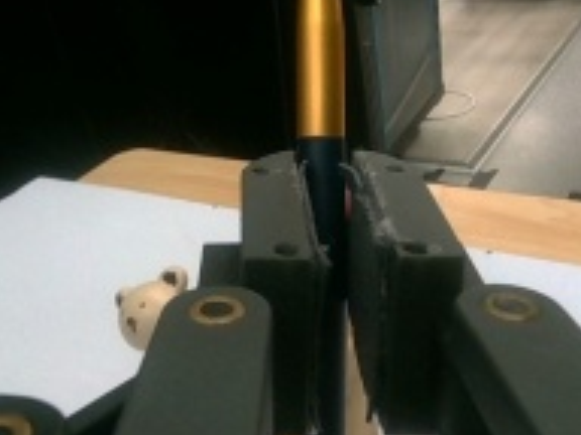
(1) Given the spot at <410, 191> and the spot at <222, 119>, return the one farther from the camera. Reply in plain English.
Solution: Comparing how far the spot at <410, 191> and the spot at <222, 119> are from the camera, the farther is the spot at <222, 119>.
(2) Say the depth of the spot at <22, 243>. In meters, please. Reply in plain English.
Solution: The camera is separated from the spot at <22, 243> by 0.48 metres.
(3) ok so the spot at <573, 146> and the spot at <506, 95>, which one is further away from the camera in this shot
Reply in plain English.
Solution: Between the spot at <573, 146> and the spot at <506, 95>, the greater distance from the camera belongs to the spot at <506, 95>.
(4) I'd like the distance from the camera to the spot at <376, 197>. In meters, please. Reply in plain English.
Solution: The spot at <376, 197> appears at a camera distance of 0.09 metres.
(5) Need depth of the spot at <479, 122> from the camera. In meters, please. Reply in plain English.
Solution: The range from the camera to the spot at <479, 122> is 2.15 metres.
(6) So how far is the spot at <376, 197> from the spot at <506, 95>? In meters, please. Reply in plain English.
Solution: The distance separating the spot at <376, 197> and the spot at <506, 95> is roughly 2.36 metres.
